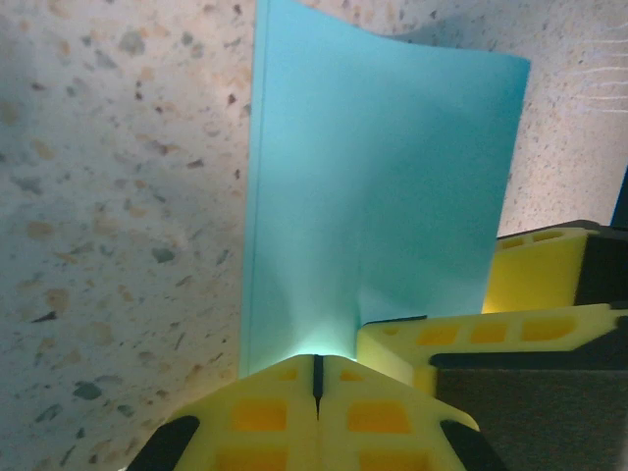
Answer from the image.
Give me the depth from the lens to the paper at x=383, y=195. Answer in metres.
0.109 metres
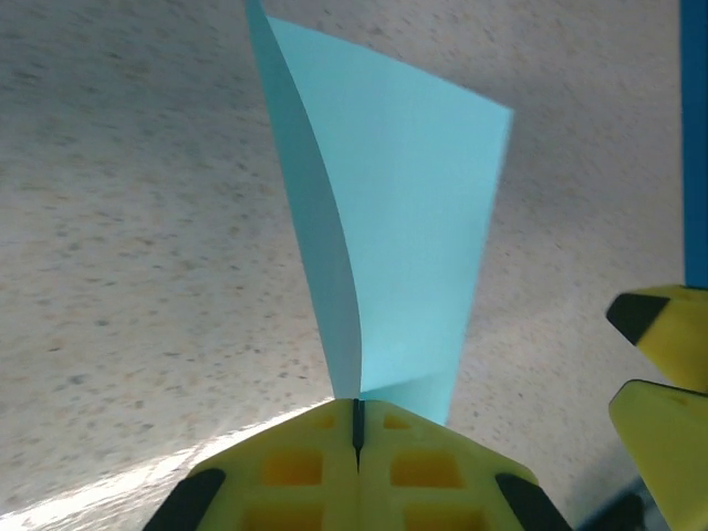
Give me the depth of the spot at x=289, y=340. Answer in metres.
0.238 metres
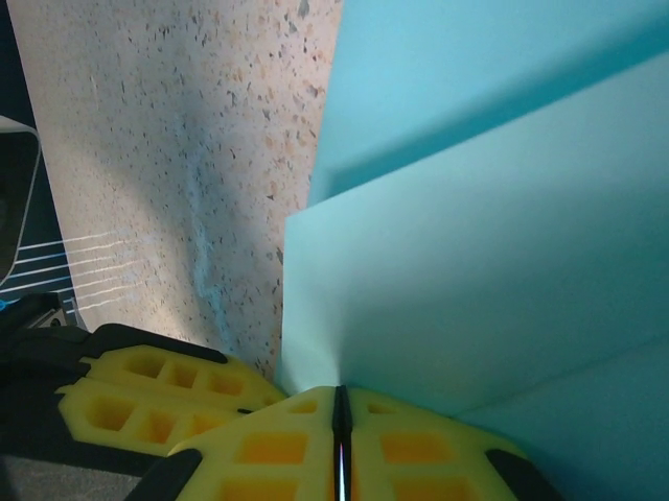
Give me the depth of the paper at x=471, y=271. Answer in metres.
0.061 metres
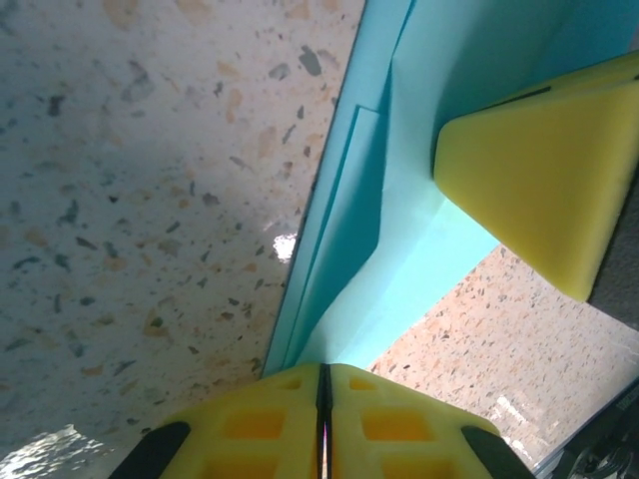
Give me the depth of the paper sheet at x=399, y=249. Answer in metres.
0.094 metres
